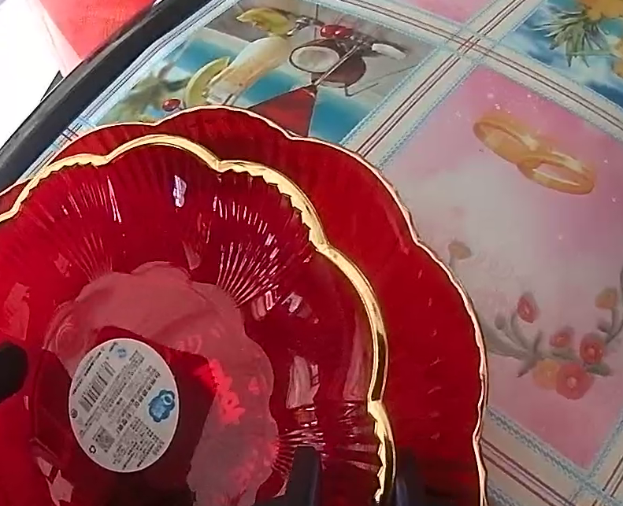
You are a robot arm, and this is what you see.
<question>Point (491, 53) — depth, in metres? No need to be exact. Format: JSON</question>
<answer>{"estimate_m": 0.20}</answer>
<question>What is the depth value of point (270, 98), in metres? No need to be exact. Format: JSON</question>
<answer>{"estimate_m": 0.21}</answer>
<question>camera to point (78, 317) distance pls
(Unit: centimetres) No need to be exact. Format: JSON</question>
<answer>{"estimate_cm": 15}</answer>
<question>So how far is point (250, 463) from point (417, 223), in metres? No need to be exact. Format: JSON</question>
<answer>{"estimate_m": 0.10}</answer>
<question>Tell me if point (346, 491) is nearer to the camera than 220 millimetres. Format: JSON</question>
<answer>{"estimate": true}</answer>
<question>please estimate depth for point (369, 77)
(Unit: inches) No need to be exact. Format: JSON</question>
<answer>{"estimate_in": 8}</answer>
